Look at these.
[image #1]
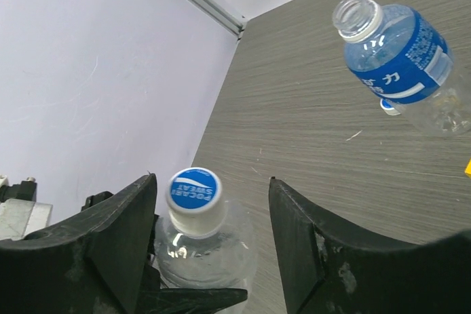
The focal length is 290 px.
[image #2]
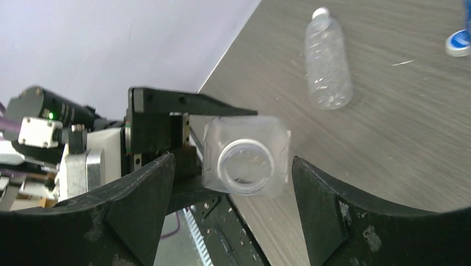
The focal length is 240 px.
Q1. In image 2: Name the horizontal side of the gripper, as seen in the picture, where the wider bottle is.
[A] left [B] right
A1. [B]

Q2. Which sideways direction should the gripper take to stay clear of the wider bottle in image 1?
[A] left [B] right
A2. [A]

